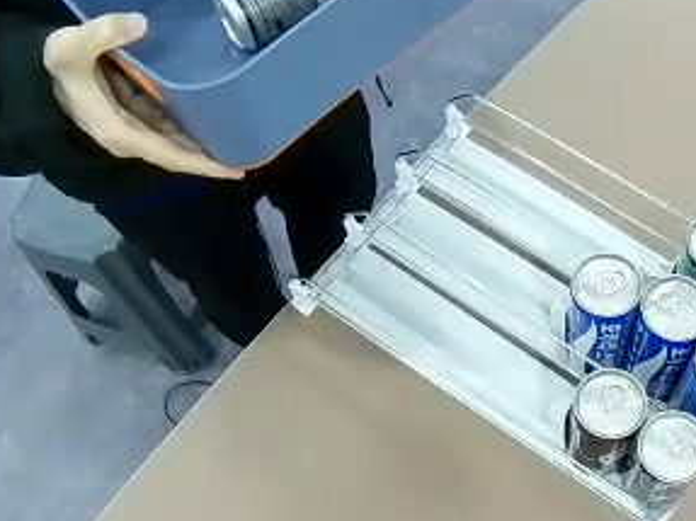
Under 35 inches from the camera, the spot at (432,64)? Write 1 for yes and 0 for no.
0
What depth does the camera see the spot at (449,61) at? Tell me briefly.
The distance between the lens and the spot at (449,61) is 80.5 inches.
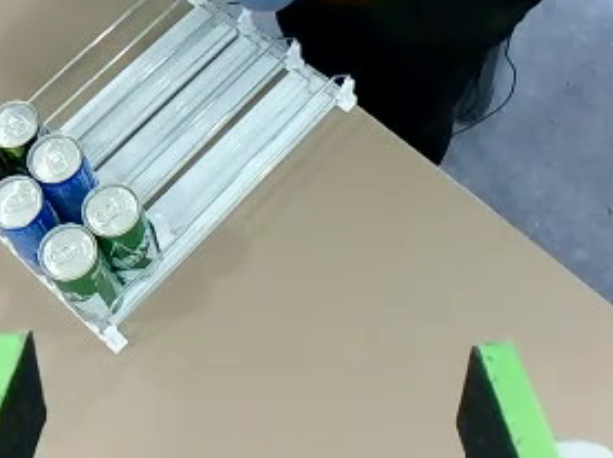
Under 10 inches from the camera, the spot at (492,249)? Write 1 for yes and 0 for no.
0
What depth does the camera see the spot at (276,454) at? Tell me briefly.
The distance between the lens and the spot at (276,454) is 28.8 inches.
